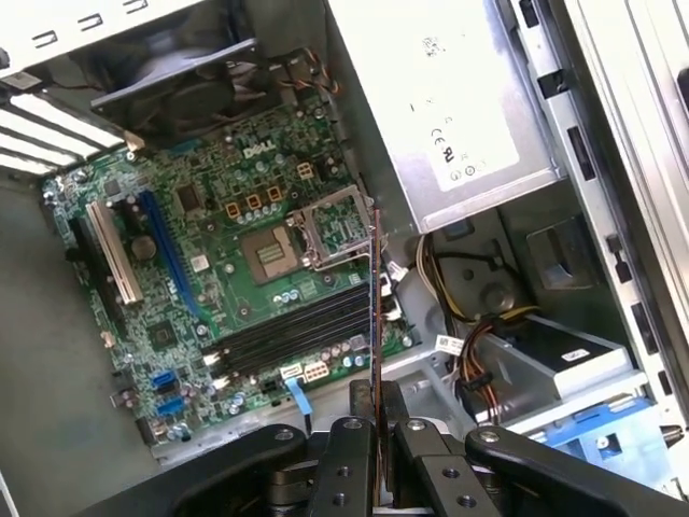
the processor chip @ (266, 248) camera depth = 35.4 cm
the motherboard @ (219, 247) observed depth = 35.5 cm
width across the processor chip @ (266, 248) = 4.0 cm
